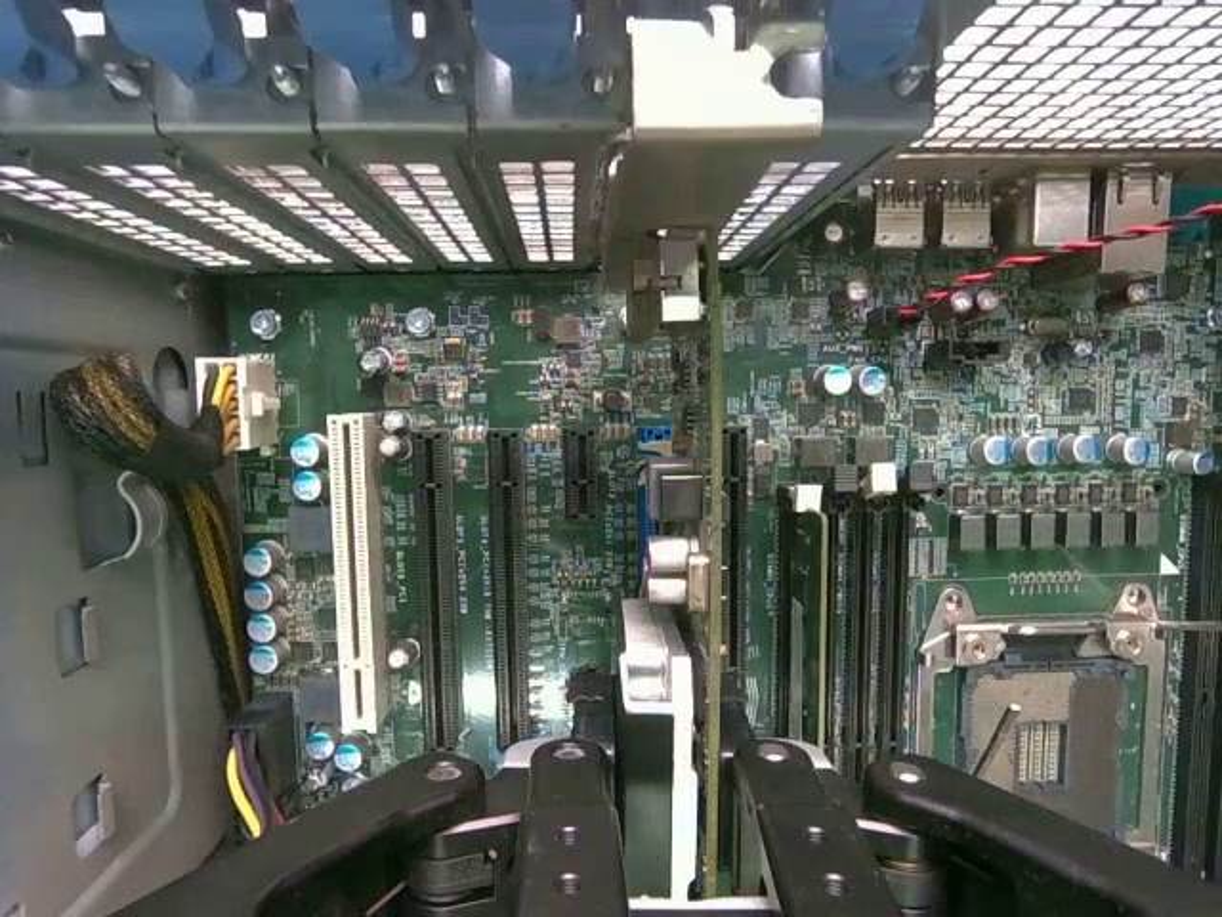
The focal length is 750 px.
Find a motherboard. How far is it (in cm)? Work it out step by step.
Location: (951, 495)
Endpoints: (239, 481), (1188, 539)
Size in the image = √((1188 − 239)² + (539 − 481)²) = 951 px
Actual size ≈ 27.6 cm
Depth = focal length × actual size / size in the image = 750 × 27.6 / 951 = 21.8 cm
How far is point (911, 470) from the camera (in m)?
0.198
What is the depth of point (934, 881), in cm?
9.4
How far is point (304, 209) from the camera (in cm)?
13.8
